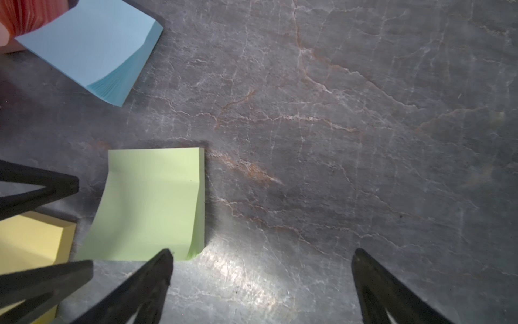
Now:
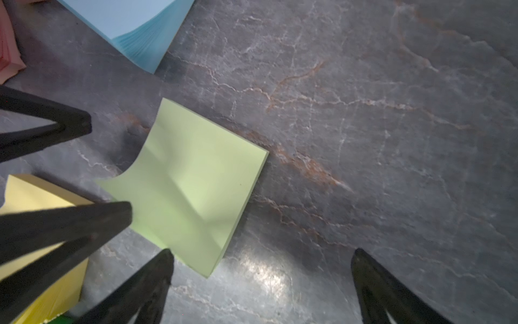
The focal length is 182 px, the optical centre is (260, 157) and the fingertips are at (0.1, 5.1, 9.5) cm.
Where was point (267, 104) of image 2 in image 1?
[215, 124]
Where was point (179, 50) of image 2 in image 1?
[142, 86]
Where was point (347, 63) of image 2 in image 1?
[270, 90]
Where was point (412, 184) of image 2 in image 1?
[323, 173]
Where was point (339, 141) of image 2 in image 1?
[270, 147]
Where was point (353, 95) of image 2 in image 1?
[277, 113]
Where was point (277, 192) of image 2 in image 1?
[227, 192]
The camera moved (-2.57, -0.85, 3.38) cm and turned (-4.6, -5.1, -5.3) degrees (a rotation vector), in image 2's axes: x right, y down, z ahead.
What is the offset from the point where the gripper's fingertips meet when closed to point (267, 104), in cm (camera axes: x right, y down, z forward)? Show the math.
Same point in image 1: (215, 124)
Lens distortion: small
Without the rotation = (215, 124) rotated by (4.6, 5.1, 5.3) degrees = (235, 106)
Shift in x = 235 - 267 = -32 px
Pixels from centre = 235 - 260 = -25 px
Depth = (focal length * move right - pixels from centre * move ahead) / shift = (182 * (-2.57) - (-25) * 3.38) / (-32) = (-467.74 - (-84.5)) / (-32) = -383.24 / (-32) = 12.0 cm
Right of the camera ~ 0.5 cm
Down from the camera ~ -3.2 cm
From the fingertips = (right, down, depth) - fingertips = (0.5, -3.2, 12.0) - (0.1, 5.1, 9.5) = (0.4, -8.3, 2.5) cm
Would the fingertips close on that exact spot? no
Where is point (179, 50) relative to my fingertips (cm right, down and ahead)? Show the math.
Same point in image 1: (142, 86)
Lens distortion: small, but non-square pixels can throw off triangulation
Depth ~ 12.9 cm
Right of the camera ~ -5.8 cm
Down from the camera ~ -7.1 cm
From the fingertips = (right, down, depth) - fingertips = (-5.8, -7.1, 12.9) - (0.1, 5.1, 9.5) = (-5.9, -12.2, 3.4) cm
Would the fingertips close on that exact spot? no
